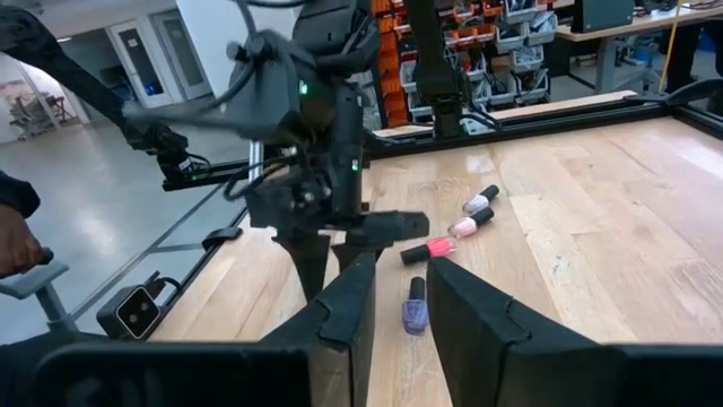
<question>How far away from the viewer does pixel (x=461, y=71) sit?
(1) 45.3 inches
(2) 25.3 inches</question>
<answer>2</answer>
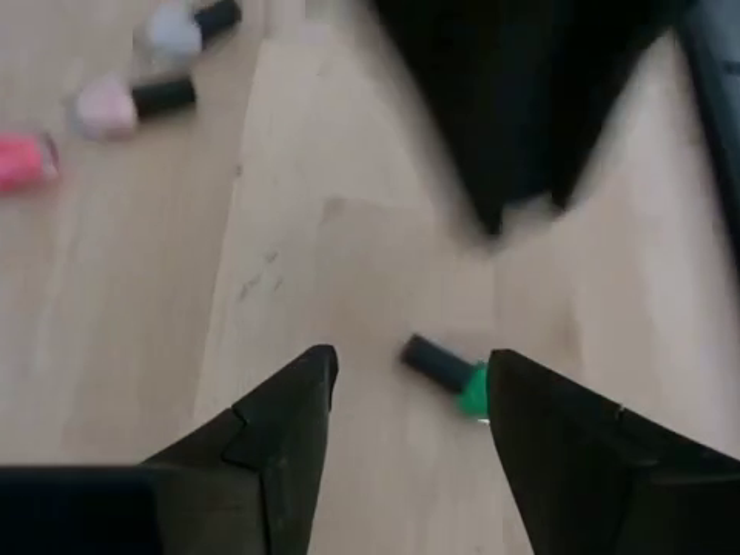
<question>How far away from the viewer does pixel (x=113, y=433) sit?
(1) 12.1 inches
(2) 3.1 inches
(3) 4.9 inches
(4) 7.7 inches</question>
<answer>4</answer>
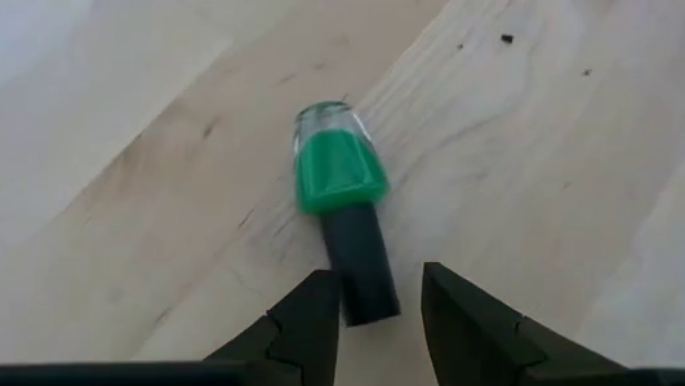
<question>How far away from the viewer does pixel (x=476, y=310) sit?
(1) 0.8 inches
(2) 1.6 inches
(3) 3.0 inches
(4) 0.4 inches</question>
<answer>3</answer>
